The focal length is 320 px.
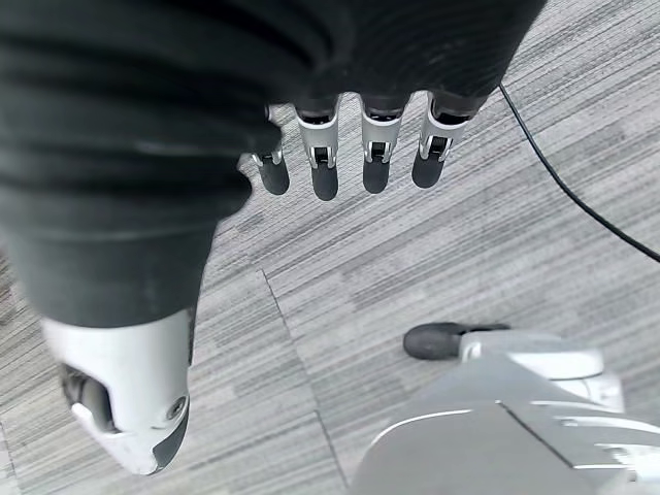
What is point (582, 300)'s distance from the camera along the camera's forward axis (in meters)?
0.53

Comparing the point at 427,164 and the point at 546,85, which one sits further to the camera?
the point at 546,85

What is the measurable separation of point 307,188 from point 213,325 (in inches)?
14.26

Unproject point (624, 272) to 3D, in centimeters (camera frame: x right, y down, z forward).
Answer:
(49.7, 1.7, 51.5)

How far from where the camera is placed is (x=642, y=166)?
0.52 meters

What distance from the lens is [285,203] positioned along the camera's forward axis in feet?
2.23

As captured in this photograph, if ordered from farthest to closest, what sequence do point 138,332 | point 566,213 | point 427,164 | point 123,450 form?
point 566,213
point 427,164
point 123,450
point 138,332

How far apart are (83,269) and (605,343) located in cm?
69.7

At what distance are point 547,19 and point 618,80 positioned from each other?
0.16m

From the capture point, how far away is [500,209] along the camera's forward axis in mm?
566

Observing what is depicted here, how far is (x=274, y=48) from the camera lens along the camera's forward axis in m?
0.05

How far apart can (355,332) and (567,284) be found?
365 mm

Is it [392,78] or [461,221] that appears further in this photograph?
[461,221]

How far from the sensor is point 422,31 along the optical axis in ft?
0.20

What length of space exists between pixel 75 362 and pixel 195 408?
760 mm

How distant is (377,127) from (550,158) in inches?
22.02

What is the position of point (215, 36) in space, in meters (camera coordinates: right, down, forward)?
(-0.013, -0.030, 0.044)

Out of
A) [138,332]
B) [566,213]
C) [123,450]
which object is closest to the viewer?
[138,332]

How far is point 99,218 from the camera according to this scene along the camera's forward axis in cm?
4.5

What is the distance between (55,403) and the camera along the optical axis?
2.630 feet

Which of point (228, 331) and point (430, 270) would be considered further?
point (228, 331)

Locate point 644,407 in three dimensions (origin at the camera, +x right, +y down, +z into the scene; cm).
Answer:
(51.5, 22.8, 49.4)

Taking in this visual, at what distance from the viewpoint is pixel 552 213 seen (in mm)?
546
